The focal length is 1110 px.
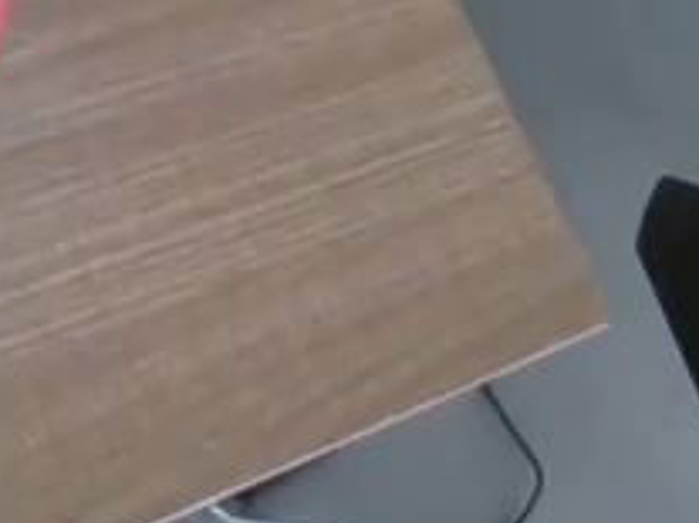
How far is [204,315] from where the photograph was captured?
13.24 inches

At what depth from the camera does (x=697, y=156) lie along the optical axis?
135.5 centimetres

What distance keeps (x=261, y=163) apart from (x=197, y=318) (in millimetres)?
58

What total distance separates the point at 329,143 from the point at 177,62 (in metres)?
0.057

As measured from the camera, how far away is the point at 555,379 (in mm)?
1199

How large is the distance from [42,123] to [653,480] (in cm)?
98.0

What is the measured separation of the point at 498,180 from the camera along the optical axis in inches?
15.38

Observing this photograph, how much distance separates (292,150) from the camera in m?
0.364

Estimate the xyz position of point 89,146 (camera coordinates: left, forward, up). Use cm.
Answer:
(8.2, 33.7, 3.7)

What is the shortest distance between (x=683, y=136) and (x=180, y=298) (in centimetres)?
111.2

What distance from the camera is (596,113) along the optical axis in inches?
52.14

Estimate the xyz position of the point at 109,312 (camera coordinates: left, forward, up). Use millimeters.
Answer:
(73, 324, -15)

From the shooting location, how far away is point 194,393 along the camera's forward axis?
32.8 cm

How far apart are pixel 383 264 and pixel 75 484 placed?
0.405ft

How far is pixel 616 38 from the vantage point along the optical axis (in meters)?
1.362

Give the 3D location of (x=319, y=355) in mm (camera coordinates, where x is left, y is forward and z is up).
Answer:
(11, 347, -29)

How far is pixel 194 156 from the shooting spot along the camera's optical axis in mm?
351

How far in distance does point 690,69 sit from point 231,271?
1147mm
